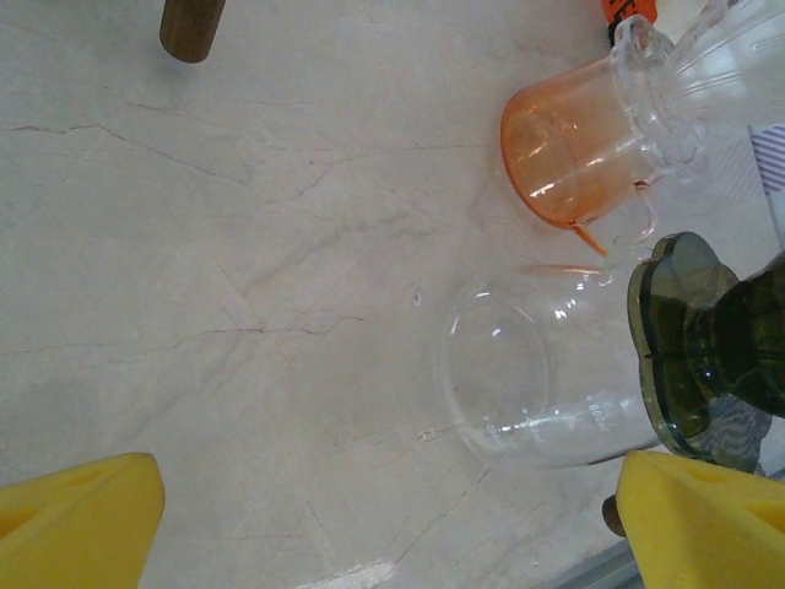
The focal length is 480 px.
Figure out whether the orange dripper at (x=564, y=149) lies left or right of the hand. right
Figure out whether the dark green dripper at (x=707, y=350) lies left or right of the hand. right
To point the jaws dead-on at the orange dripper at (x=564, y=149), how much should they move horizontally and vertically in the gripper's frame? right by 109 millimeters, up by 25 millimeters
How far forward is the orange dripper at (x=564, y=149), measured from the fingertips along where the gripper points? ~233 millimeters
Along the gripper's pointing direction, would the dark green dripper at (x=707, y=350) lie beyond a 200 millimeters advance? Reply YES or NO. NO
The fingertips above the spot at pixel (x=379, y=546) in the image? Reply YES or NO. YES
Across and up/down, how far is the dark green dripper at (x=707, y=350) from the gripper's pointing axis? right by 116 millimeters, down by 21 millimeters
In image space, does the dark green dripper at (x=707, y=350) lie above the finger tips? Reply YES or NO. YES
